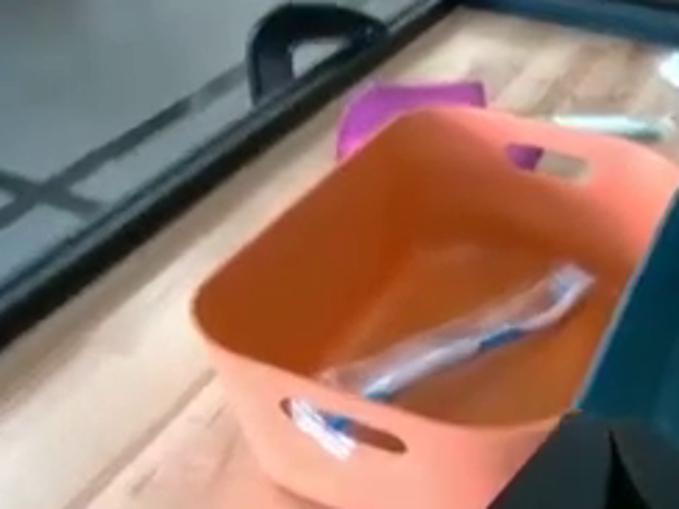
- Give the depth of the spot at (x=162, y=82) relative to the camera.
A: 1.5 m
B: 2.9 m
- B: 2.9 m
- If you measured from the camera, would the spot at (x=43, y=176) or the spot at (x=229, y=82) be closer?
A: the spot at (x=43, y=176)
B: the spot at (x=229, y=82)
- A: the spot at (x=43, y=176)
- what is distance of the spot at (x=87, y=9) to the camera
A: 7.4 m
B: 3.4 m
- B: 3.4 m
